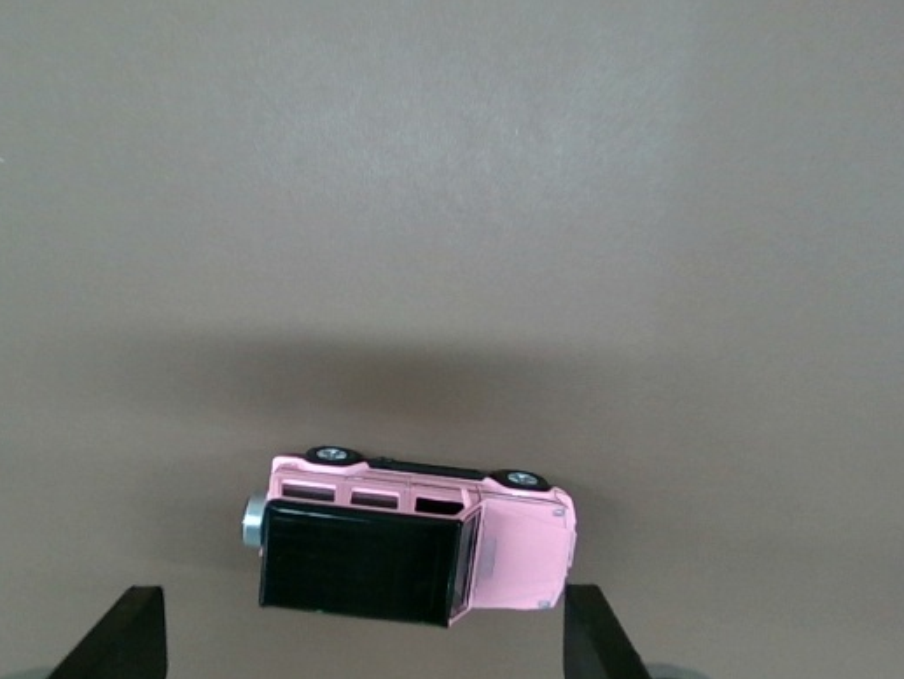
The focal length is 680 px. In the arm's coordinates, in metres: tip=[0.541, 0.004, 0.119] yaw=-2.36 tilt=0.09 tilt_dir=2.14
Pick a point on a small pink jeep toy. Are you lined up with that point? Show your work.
Small pink jeep toy: pixel (378, 538)
Spot straight below the gripper: (390, 435)
Error right in the picture ≈ -0.003 m
Error up in the picture ≈ -0.023 m
Picture right, in the arm's axes = (cos(yaw), sin(yaw)) = (cos(-2.36), sin(-2.36)) = (-0.710, -0.704)
Picture up, in the arm's axes = (-sin(yaw), cos(yaw)) = (0.704, -0.710)
Move = error right × picture right + error up × picture up = -0.003 × (-0.710, -0.704) + (-0.023) × (0.704, -0.710) = (-0.014, 0.018) m
Target = tip + move = (0.541, 0.004) + (-0.014, 0.018) = (0.527, 0.022) m
Distance to move = √((-0.014)² + 0.018²) = 0.023 m
Lined up (within 0.02 m)? 0.023 ≥ 0.02, so no
